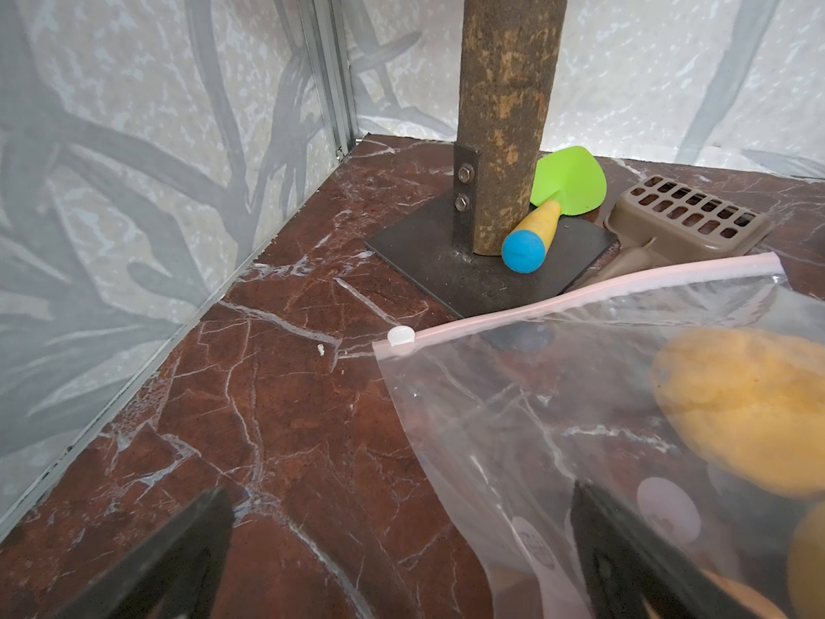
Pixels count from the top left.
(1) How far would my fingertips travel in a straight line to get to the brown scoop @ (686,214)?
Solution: 28.0cm
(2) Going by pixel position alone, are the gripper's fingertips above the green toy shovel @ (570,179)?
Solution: No
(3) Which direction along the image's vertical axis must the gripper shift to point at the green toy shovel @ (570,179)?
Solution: Up
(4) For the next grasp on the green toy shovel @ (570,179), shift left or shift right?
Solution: Right
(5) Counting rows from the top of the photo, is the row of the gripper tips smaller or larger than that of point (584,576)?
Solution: Smaller
